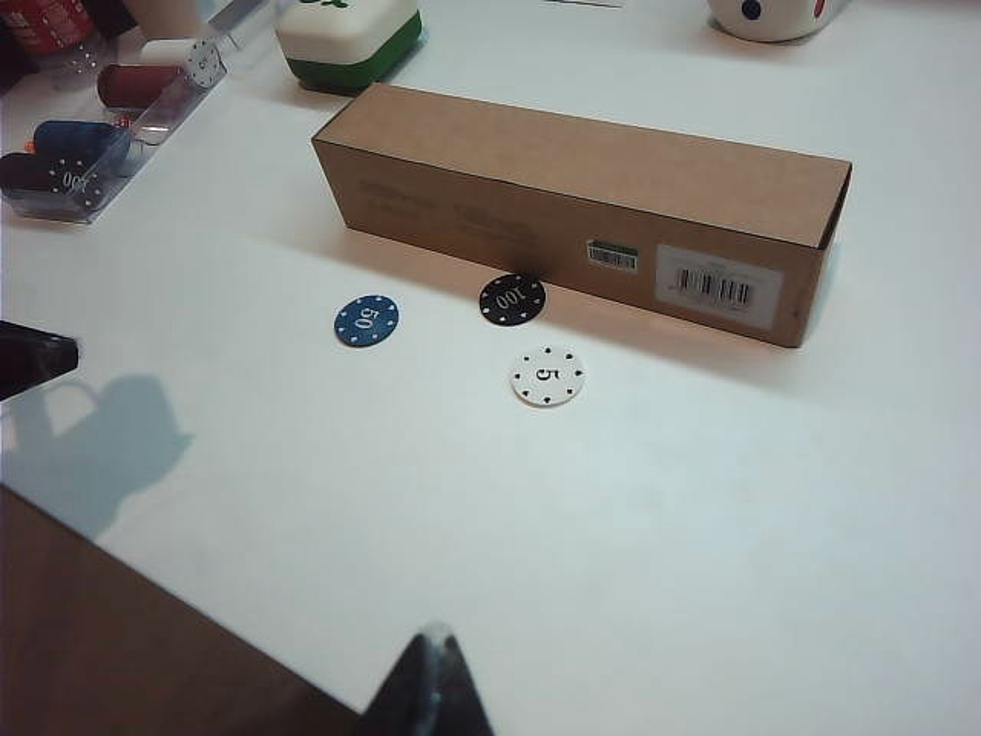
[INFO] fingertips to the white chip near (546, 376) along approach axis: 247mm
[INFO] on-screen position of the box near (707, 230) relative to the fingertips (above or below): above
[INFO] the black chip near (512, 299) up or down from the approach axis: down
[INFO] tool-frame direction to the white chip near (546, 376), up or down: down
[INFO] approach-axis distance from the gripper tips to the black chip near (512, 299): 301mm
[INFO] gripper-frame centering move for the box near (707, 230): right: 100mm / down: 34mm
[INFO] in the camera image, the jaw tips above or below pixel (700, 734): above
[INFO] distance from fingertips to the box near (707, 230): 271mm
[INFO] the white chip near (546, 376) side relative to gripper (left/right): right
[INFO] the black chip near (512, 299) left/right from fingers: right: 10mm
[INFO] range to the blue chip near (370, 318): 411mm
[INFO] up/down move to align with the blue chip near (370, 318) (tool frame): down: 109mm
